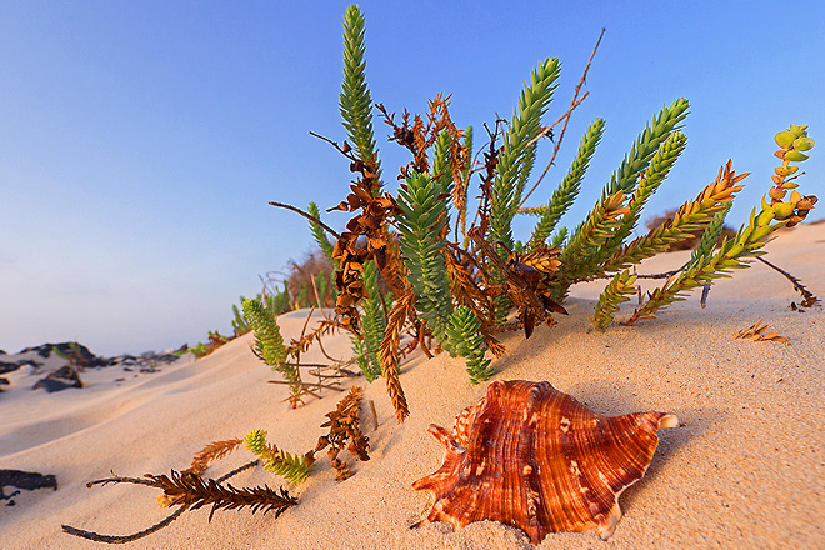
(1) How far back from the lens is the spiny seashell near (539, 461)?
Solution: approx. 16.2 centimeters
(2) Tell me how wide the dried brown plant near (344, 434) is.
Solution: approx. 2.4 centimeters
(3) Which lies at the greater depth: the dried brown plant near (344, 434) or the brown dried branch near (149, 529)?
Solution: the dried brown plant
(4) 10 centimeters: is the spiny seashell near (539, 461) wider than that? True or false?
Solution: false
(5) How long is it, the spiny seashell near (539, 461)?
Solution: approx. 9.2 centimeters
